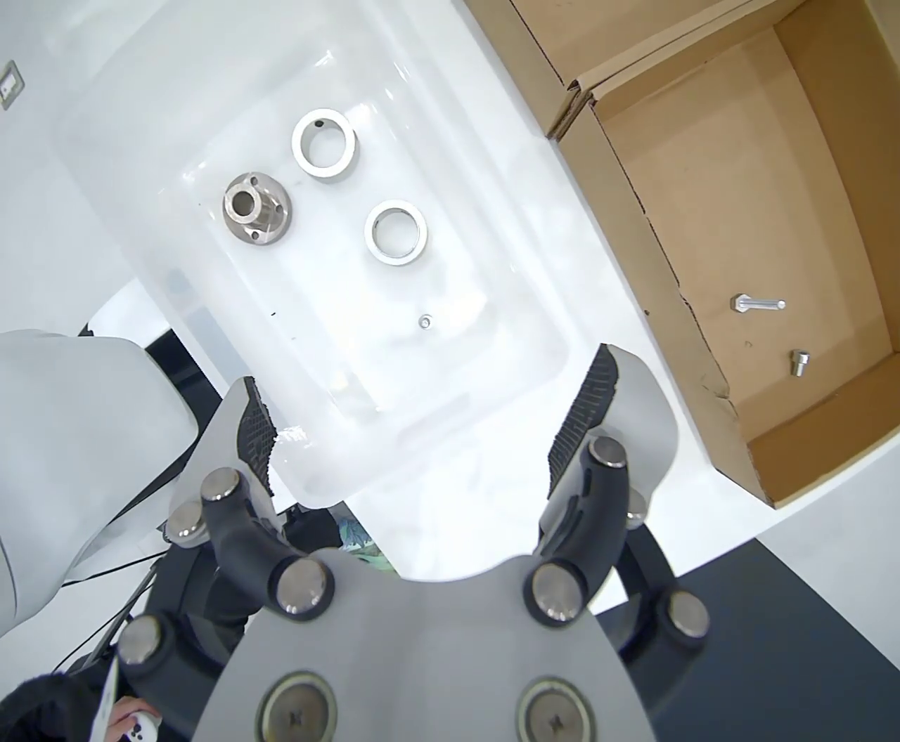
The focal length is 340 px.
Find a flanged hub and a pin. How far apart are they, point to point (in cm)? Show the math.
Flanged hub: pixel (257, 209), depth ≈ 25.3 cm
Pin: pixel (759, 303), depth ≈ 25.4 cm
Offset across the image ≈ 40.7 cm
Depth offset = 25.4 − 25.3 = 0.1 cm
Straight-line distance = √(offset across the image² + depth offset²) = √(40.7² + 0.1²) = 40.7 cm
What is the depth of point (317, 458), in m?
0.32
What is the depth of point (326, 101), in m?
0.26
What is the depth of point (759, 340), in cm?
26.6
